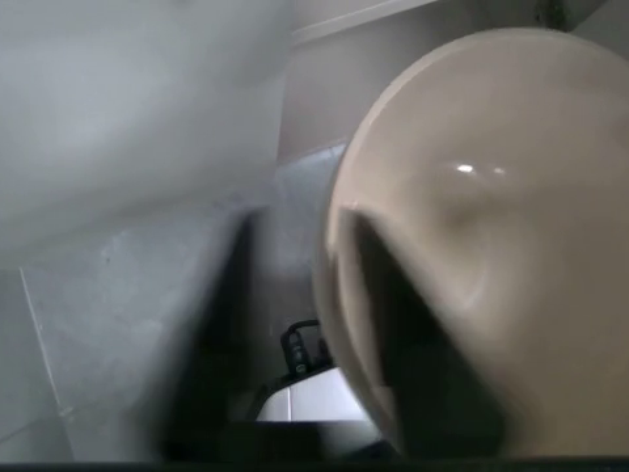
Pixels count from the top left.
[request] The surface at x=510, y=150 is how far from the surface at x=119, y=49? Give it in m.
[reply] The actual distance between the surface at x=119, y=49 and the surface at x=510, y=150 is close to 0.206 m.
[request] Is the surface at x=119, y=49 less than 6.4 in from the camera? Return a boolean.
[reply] false
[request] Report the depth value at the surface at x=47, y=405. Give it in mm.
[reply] Seen from the camera, the surface at x=47, y=405 lies at a depth of 589 mm.
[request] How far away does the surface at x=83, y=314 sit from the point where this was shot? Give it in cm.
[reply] Seen from the camera, the surface at x=83, y=314 lies at a depth of 62.0 cm.
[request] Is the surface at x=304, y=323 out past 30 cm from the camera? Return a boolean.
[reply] true
